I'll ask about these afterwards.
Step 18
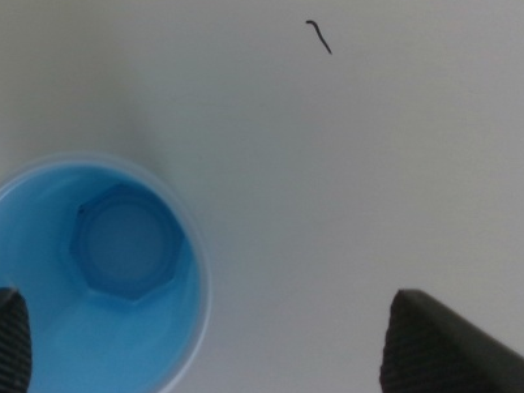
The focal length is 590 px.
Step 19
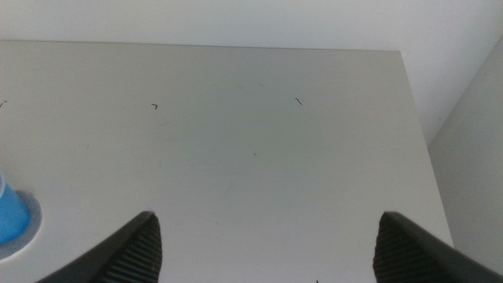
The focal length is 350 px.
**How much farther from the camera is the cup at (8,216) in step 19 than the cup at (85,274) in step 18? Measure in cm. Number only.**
14

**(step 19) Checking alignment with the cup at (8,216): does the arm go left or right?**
left

